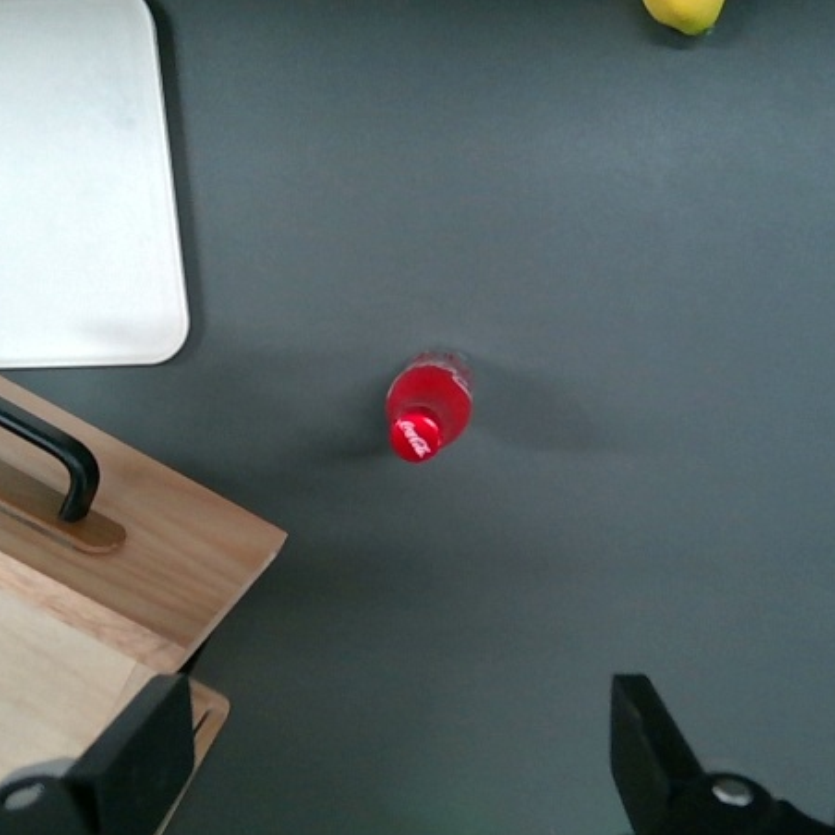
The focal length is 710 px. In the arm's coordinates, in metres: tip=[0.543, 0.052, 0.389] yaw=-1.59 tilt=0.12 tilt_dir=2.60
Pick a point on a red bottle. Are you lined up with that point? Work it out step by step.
Red bottle: pixel (427, 407)
Spot straight below the gripper: (448, 439)
Offset right in the image ≈ -0.011 m
Offset up in the image ≈ 0.017 m
Image right, in the arm's axes = (cos(yaw), sin(yaw)) = (cos(-1.59), sin(-1.59)) = (-0.019, -1.000)
Image up, in the arm's axes = (-sin(yaw), cos(yaw)) = (1.000, -0.019)
Move = offset right × image right + offset up × image up = -0.011 × (-0.019, -1.000) + 0.017 × (1.000, -0.019) = (0.017, 0.011) m
Goal = tip + move = (0.543, 0.052) + (0.017, 0.011) = (0.560, 0.063) m
Length of the move = √(0.017² + 0.011²) = 0.02025 m
Lined up (within 0.02 m)? 0.02025 ≥ 0.02, so no
